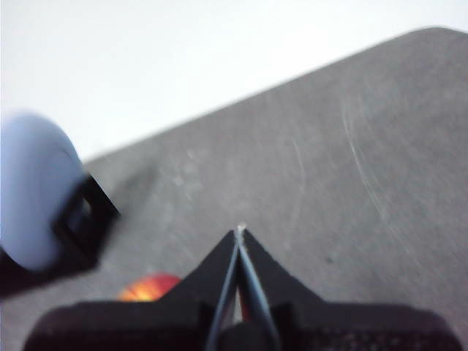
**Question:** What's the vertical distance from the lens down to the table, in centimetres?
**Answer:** 24.6

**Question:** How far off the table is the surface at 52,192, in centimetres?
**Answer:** 10.8

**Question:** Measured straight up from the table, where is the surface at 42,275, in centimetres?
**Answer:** 1.9

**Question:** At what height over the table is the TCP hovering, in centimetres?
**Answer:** 16.0

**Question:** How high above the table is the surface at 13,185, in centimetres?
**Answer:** 14.9

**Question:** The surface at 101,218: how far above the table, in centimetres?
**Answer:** 2.4

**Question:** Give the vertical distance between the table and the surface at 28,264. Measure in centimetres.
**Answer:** 6.1

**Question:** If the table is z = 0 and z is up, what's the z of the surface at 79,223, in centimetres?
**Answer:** 5.1

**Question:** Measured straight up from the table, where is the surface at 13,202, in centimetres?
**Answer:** 13.5

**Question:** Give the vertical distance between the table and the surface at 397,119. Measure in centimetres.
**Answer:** 0.0

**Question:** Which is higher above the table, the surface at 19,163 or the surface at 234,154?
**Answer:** surface at 19,163

